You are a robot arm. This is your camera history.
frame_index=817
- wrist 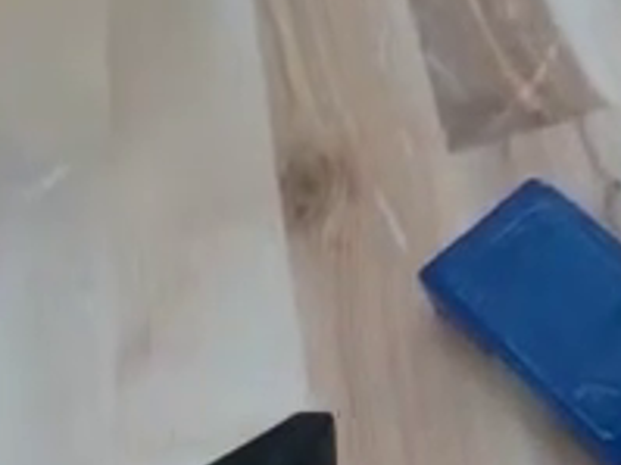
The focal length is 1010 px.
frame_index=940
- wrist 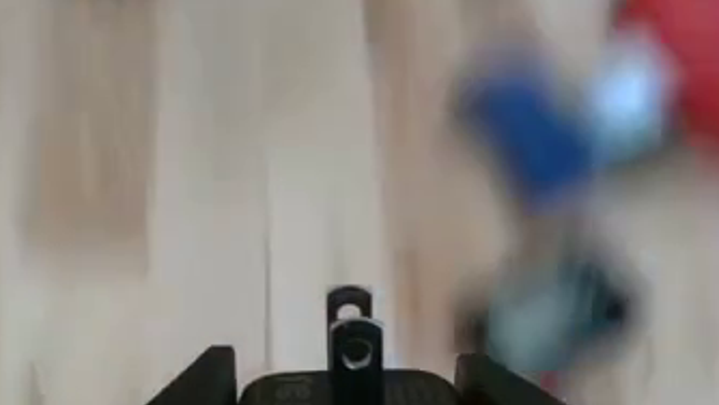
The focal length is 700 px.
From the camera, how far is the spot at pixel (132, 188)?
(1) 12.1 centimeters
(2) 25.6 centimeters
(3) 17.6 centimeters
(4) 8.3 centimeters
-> 2
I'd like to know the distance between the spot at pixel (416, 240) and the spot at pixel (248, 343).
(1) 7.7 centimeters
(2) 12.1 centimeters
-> 1
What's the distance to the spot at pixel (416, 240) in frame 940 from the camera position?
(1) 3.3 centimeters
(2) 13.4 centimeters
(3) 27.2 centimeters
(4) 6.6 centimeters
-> 3
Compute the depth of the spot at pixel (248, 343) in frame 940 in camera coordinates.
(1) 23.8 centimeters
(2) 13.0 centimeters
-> 1
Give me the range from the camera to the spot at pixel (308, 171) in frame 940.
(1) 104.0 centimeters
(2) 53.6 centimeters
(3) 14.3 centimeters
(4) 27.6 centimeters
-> 4
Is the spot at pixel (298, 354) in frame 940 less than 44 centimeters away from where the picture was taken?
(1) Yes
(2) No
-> 1
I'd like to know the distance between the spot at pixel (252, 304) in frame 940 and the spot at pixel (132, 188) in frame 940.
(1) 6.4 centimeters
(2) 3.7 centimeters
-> 1
